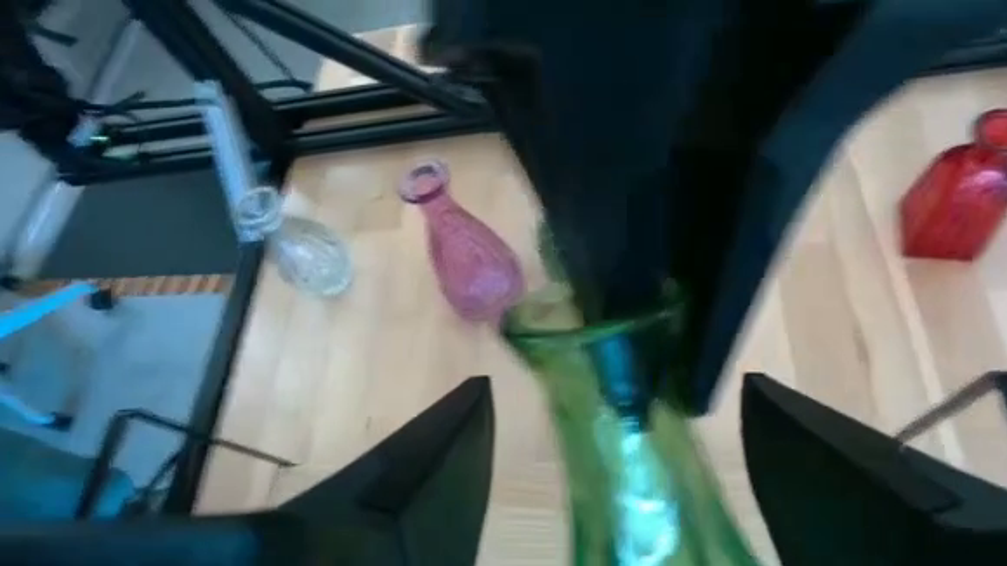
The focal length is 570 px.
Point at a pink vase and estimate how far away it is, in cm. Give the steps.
Position in the image: (476, 266)
Edge pixels: (433, 262), (483, 222)
Span in the image = sqrt((483 - 433)^2 + (262 - 222)^2) = 64 px
Physical span ≈ 4.9 cm
Depth = focal length * physical span / span in the image = 570 * 4.9 / 64 = 43.6 cm
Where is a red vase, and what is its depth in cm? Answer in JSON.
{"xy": [955, 207], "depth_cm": 38.3}
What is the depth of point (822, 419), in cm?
8.3
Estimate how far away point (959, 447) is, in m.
0.36
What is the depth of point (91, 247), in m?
1.76
